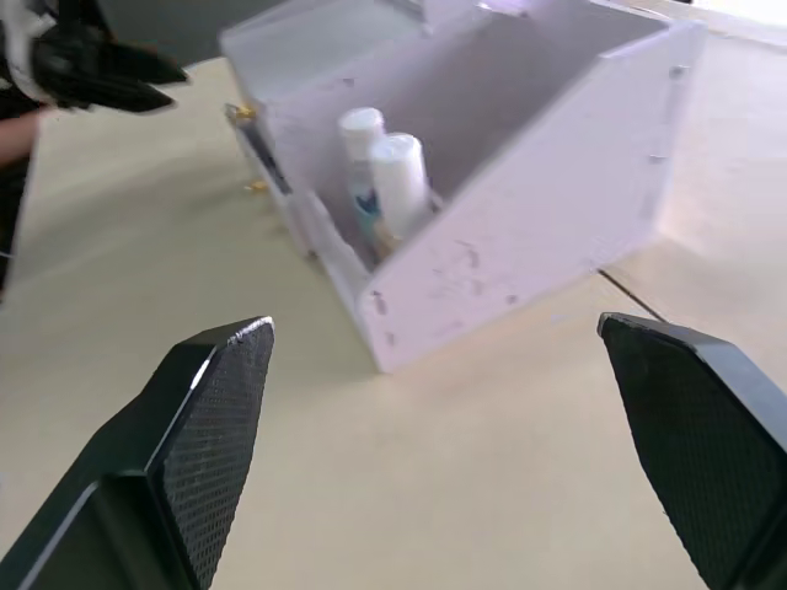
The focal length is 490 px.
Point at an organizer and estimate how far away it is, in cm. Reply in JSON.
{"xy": [550, 135], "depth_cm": 21.7}
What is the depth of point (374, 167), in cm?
22.1
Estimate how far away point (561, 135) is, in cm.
22.0
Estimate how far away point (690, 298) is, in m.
0.274
